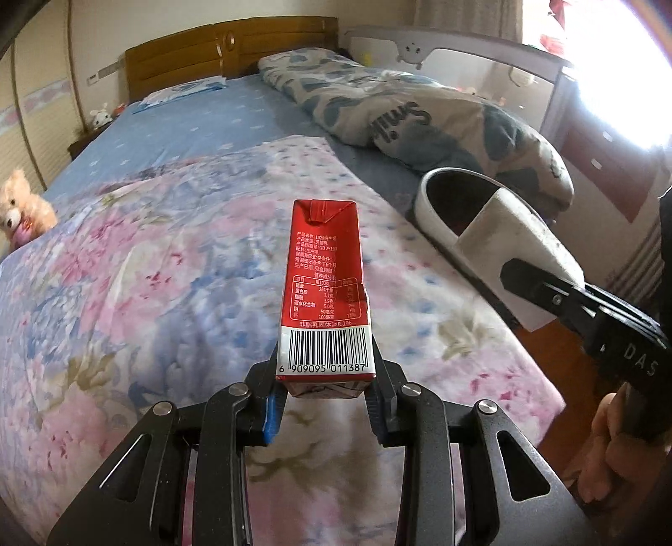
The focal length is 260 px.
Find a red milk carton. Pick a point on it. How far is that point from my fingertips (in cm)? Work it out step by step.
Where the fingertips would meet: pixel (323, 343), depth ≈ 13.1 cm
Red milk carton: pixel (323, 289), depth ≈ 9.6 cm
Ahead = object depth - fingertip depth = 9.6 - 13.1 = -3.5 cm
Right of the fingertips ≈ 0.0 cm
Down from the fingertips ≈ -3.0 cm
Total distance = √(ahead² + right² + down²) = √((-3.5)² + 0.0² + (-3.0)²) = 4.6 cm
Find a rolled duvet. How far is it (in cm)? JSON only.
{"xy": [420, 122], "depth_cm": 40.1}
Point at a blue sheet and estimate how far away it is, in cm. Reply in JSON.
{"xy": [201, 125], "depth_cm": 72.8}
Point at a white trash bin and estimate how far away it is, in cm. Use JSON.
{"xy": [437, 197], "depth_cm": 31.6}
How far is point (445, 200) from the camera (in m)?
0.327
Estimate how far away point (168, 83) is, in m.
1.337
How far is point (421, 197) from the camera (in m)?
0.257
